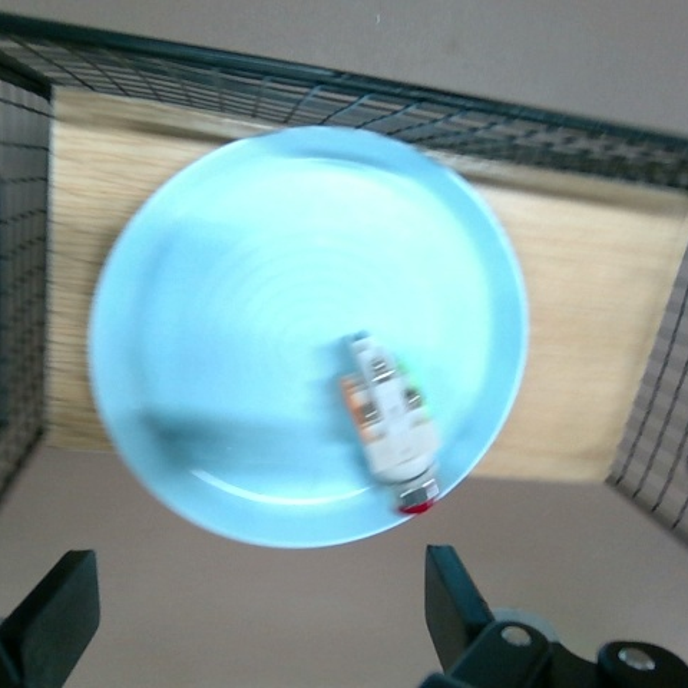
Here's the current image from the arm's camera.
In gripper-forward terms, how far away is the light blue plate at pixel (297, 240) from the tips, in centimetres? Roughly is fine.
8 centimetres
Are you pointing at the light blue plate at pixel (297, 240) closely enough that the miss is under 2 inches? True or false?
false
